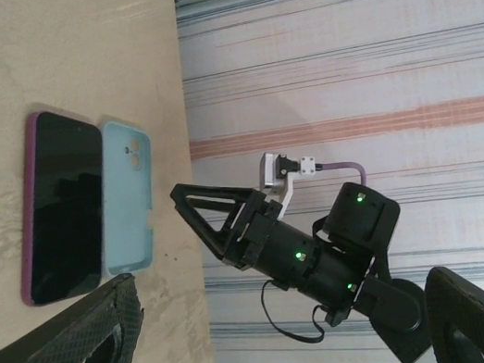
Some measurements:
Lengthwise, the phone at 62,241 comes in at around 6 inches.
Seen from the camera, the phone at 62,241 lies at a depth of 11 inches.
